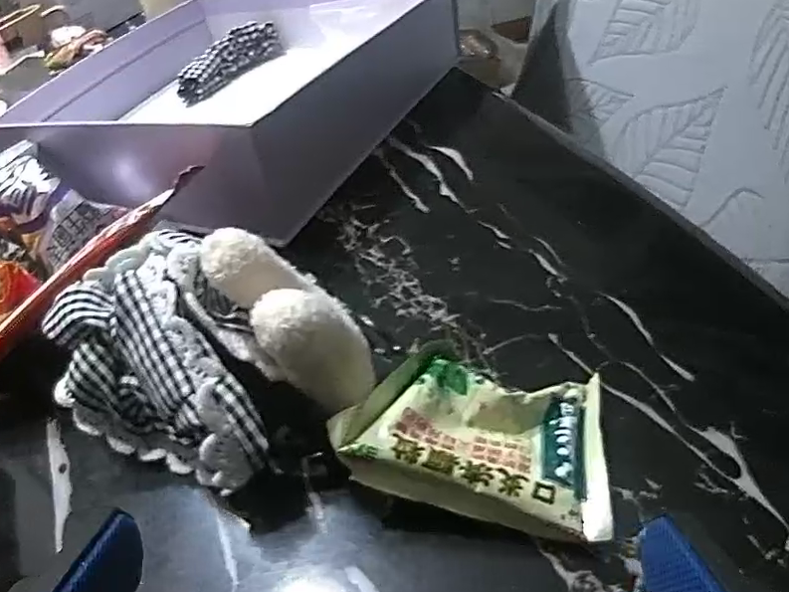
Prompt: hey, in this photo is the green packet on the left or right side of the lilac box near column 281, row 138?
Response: right

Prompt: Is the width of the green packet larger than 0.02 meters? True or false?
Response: true

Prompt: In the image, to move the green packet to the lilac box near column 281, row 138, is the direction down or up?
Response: up

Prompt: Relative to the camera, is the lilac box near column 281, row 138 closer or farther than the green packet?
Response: farther

